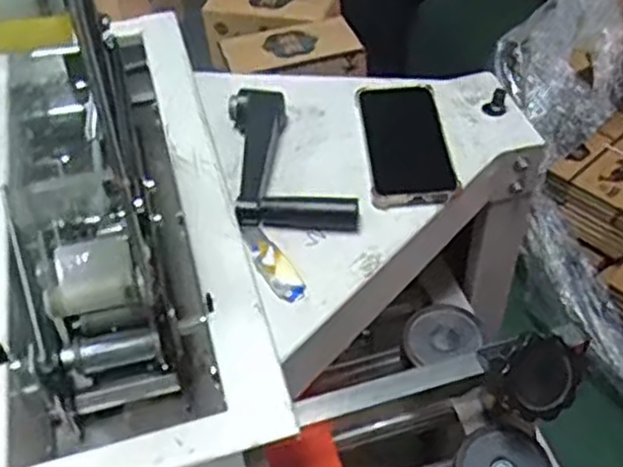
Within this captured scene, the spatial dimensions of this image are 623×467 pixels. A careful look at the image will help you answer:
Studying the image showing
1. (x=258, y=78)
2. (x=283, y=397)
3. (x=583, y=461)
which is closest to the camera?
(x=283, y=397)

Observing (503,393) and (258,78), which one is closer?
(503,393)

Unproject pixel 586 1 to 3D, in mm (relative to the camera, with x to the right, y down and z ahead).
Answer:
(617, -521, 1609)

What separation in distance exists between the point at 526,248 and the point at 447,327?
3.249 ft

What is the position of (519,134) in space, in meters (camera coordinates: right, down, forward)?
(0.206, -0.098, 0.718)

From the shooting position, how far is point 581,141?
1.509 m

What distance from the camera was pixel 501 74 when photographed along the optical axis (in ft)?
5.439

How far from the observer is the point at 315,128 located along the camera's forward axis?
72.1 centimetres

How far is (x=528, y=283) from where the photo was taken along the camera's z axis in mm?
1572

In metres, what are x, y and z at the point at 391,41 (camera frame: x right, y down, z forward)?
(0.170, -0.407, 1.562)

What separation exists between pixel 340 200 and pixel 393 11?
3.329ft

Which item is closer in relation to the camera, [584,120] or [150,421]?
[150,421]

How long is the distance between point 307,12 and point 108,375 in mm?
714

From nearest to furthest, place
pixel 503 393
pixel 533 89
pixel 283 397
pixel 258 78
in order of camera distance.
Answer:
1. pixel 283 397
2. pixel 503 393
3. pixel 258 78
4. pixel 533 89

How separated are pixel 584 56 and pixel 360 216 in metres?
1.099

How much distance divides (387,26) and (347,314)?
37.45 inches

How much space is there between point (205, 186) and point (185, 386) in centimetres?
16.3

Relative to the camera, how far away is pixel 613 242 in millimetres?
1442

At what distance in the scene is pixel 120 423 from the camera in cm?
59.2

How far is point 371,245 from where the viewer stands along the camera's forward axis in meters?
0.612

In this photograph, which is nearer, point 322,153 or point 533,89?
point 322,153

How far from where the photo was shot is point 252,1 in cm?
112.6

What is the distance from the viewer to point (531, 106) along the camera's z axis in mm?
1543
